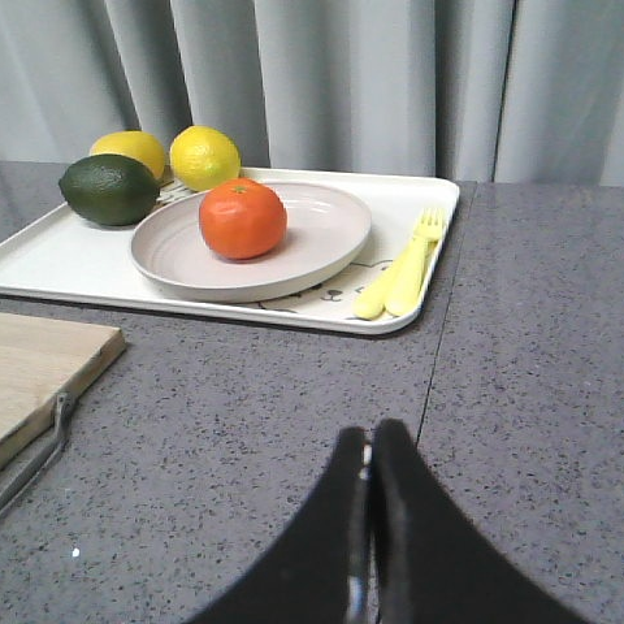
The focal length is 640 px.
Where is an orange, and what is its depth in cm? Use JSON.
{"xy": [243, 217], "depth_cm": 50.4}
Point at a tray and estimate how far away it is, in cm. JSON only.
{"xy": [61, 259], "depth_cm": 56.1}
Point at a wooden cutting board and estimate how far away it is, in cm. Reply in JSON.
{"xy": [17, 360], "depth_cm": 41.1}
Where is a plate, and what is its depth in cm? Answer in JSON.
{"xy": [329, 221], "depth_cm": 58.6}
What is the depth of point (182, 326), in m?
0.465
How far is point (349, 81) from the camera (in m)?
0.668
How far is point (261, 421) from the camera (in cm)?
37.2
